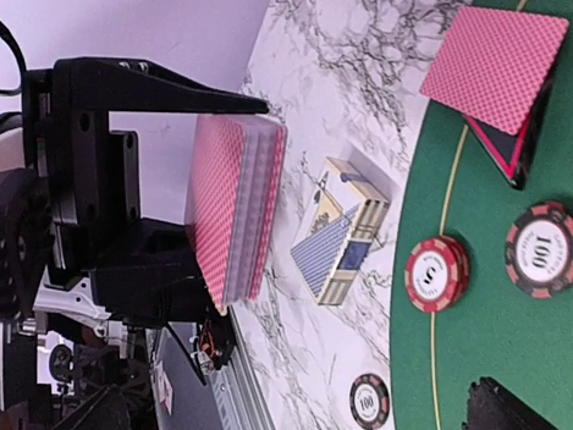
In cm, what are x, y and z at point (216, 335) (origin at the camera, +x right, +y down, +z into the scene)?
(-8.8, 15.3, 51.6)

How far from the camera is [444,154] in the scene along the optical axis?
230 mm

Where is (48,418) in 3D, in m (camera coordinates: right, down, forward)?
(-2.001, 1.720, 2.874)

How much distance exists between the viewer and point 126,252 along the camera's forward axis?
0.19 m

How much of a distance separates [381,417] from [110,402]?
20.9cm

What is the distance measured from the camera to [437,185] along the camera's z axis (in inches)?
9.16

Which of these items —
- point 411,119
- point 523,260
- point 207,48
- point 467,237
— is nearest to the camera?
point 523,260

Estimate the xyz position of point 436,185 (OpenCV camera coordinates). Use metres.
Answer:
(0.087, -0.017, 0.234)

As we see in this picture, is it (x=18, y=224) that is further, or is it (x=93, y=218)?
(x=93, y=218)

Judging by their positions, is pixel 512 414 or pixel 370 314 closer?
pixel 512 414

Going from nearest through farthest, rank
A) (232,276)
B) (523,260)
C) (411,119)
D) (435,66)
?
(232,276)
(523,260)
(435,66)
(411,119)

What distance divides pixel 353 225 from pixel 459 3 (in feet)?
0.53

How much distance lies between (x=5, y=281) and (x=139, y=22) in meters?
0.53

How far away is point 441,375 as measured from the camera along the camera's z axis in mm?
211

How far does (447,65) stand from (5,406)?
1.18 meters

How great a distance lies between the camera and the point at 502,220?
0.622 ft

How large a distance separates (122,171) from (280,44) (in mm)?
332

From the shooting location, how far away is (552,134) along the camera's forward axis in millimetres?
166

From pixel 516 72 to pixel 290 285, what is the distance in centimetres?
27.1

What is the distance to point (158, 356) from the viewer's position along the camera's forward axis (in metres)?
0.91

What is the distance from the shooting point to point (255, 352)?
435mm

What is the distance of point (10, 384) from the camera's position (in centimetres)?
87.1

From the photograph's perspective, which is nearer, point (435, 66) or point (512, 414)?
point (512, 414)
